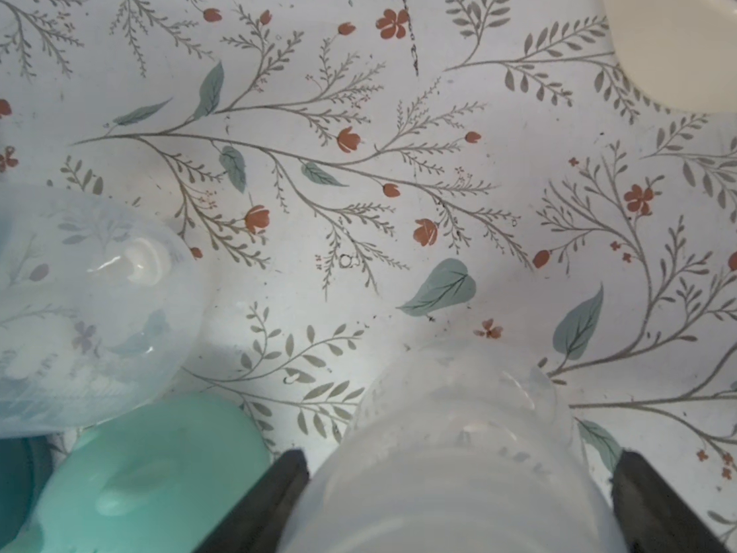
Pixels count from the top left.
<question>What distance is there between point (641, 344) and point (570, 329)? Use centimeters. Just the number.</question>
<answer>3.0</answer>
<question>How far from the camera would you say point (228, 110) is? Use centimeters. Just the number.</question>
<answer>22.8</answer>
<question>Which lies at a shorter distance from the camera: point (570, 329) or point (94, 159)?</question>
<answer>point (570, 329)</answer>
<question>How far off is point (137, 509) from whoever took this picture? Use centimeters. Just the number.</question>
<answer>16.0</answer>
